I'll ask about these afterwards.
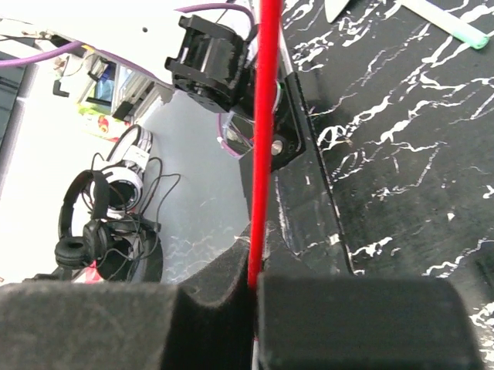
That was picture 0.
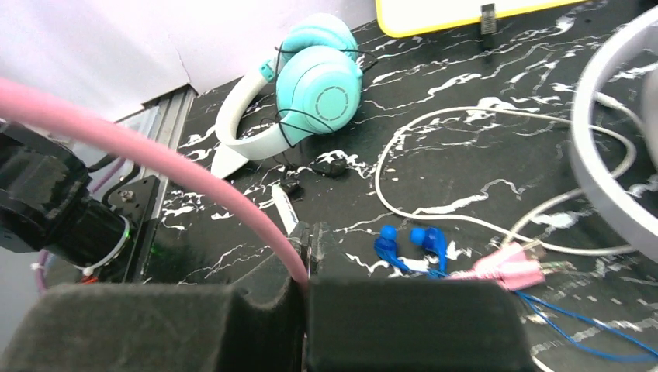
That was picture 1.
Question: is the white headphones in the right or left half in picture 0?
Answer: left

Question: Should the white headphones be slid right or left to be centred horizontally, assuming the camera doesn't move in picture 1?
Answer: left

